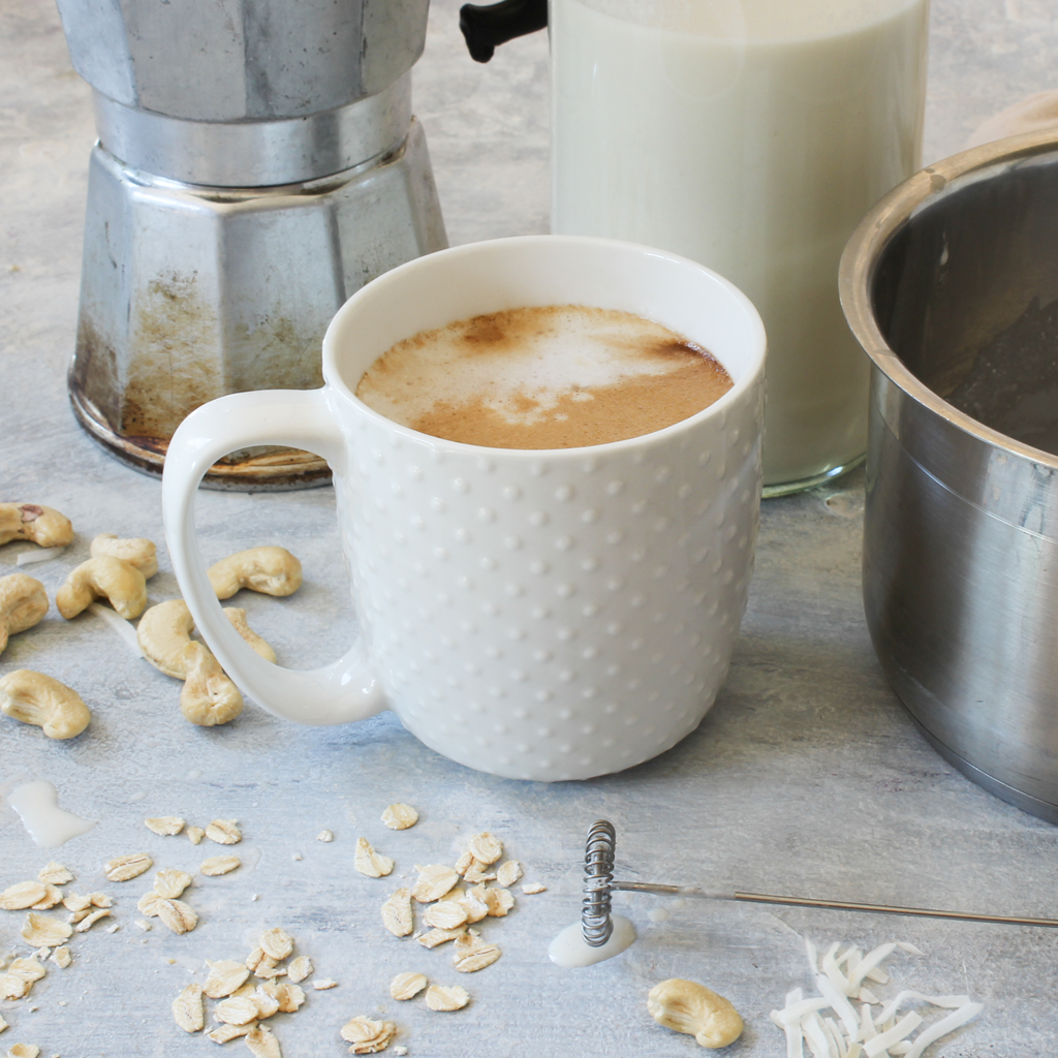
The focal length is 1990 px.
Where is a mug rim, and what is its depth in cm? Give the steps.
Pixel: (573, 450)
Edge pixels: (322, 343), (764, 349)
Size in pixels = sqrt((764 - 322)^2 + (349 - 343)^2) = 442 px
True size ≈ 8.5 cm
Depth = focal length * true size / size in pixels = 1990 * 8.5 / 442 = 38.3 cm
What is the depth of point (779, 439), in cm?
50.0
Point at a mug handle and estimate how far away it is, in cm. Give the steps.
Pixel: (178, 509)
Edge pixels: (222, 398), (302, 721)
Size in pixels = sqrt((302 - 222)^2 + (721 - 398)^2) = 333 px
True size ≈ 6.5 cm
Depth = focal length * true size / size in pixels = 1990 * 6.5 / 333 = 38.8 cm
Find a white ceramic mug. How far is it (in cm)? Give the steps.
Pixel: (510, 532)
Edge pixels: (184, 596), (759, 477)
Size in pixels = sqrt((759 - 184)^2 + (596 - 477)^2) = 587 px
True size ≈ 11.4 cm
Depth = focal length * true size / size in pixels = 1990 * 11.4 / 587 = 38.6 cm
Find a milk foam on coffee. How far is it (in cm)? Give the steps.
Pixel: (543, 378)
Edge pixels: (356, 387), (728, 375)
Size in pixels = sqrt((728 - 356)^2 + (387 - 375)^2) = 372 px
True size ≈ 7.7 cm
Depth = focal length * true size / size in pixels = 1990 * 7.7 / 372 = 41.2 cm
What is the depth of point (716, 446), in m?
0.375
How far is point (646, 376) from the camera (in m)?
0.410
